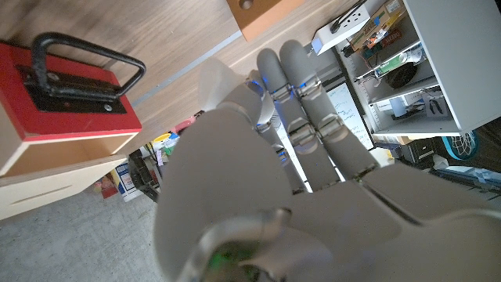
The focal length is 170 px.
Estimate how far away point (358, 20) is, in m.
0.485
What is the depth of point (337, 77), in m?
2.012
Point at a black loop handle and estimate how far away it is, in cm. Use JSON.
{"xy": [49, 38], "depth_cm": 13.9}
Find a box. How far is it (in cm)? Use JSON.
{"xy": [388, 15], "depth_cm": 122.7}
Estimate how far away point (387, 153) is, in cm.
223.3
